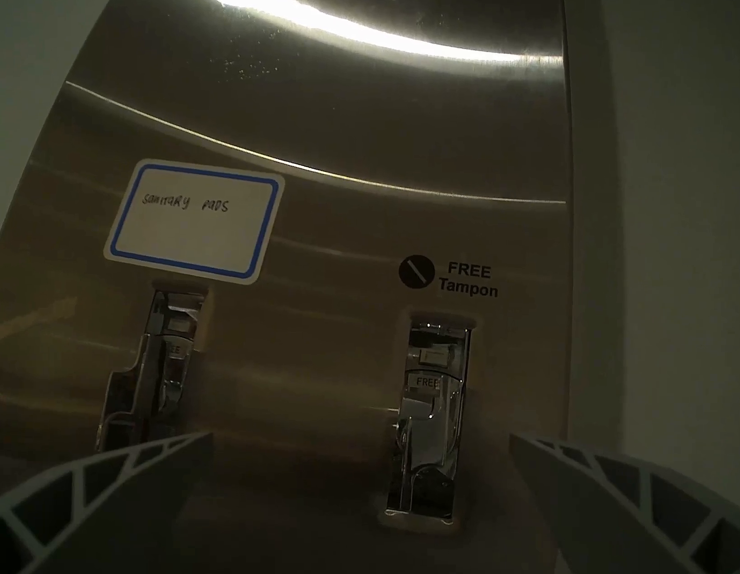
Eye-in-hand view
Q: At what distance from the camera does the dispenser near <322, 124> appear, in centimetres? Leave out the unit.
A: 23.0
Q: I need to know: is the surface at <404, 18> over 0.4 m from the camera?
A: no
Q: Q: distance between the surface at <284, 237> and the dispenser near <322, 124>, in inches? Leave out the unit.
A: 2.6
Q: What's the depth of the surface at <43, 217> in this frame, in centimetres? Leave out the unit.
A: 22.1
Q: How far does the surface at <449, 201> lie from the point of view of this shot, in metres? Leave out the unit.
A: 0.212
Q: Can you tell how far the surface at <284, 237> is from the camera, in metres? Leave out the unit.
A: 0.210
